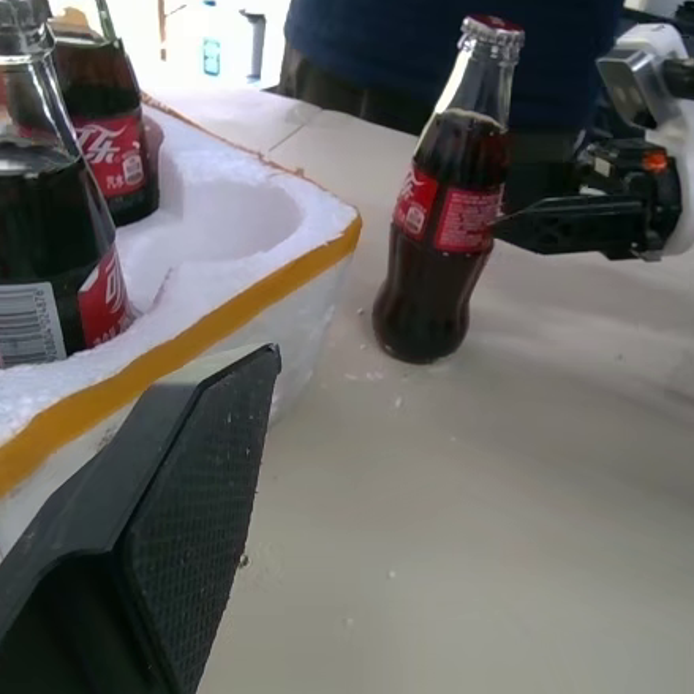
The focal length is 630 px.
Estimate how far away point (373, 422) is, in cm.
31.0
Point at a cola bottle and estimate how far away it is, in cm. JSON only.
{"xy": [452, 192], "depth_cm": 30.1}
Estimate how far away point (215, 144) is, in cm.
29.3
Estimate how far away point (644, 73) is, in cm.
31.5
